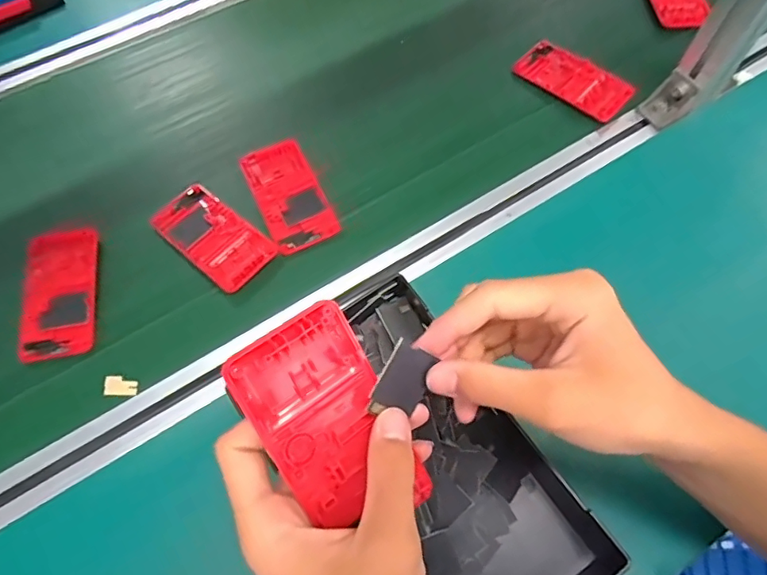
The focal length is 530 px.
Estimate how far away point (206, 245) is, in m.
0.491
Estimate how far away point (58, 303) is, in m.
0.472
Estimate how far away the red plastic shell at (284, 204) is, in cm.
51.6
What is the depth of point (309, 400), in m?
0.247
